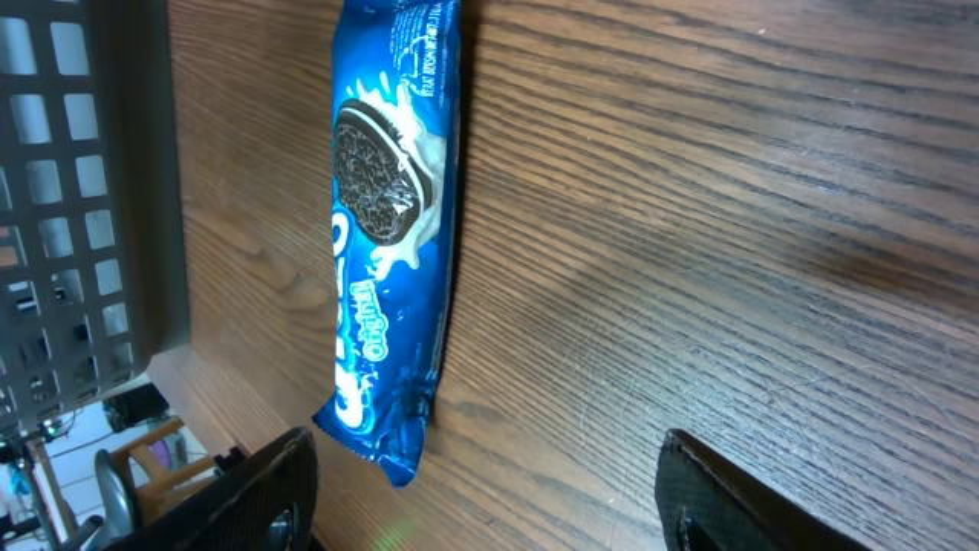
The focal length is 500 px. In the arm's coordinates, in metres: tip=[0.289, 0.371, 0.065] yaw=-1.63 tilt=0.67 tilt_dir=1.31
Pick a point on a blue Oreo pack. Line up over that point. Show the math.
Blue Oreo pack: at (395, 39)
Spot straight below the gripper: (637, 331)
Error right in the picture ≈ -0.075 m
Error up in the picture ≈ 0.085 m
Picture right, in the arm's axes = (cos(yaw), sin(yaw)) = (cos(-1.63), sin(-1.63)) = (-0.059, -0.998)
Picture up, in the arm's axes = (-sin(yaw), cos(yaw)) = (0.998, -0.059)
Move = error right · picture right + error up · picture up = -0.075 · (-0.059, -0.998) + 0.085 · (0.998, -0.059) = (0.089, 0.070) m
Goal = tip + move = (0.289, 0.371) + (0.089, 0.070) = (0.378, 0.441) m
Length of the move = √(0.089² + 0.070²) = 0.113 m
Already lined up (within 0.02 m)? 0.113 ≥ 0.02, so no
